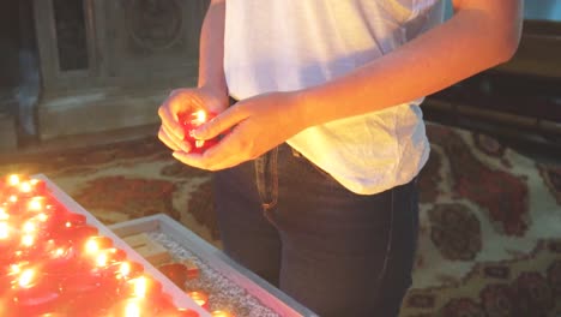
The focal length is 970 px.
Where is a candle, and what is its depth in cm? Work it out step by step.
Pixel: (192, 126)
Opposite edges: (191, 113), (203, 151)
Size in the image = √((203 - 191)² + (151 - 113)²) = 40 px
Real size ≈ 5.0 cm
Distance from the camera = focal length · real size / size in the image = 970 · 5.0 / 40 = 121.2 cm
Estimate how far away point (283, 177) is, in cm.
120.6
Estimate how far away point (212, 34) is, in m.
1.383
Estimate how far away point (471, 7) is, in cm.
107.8
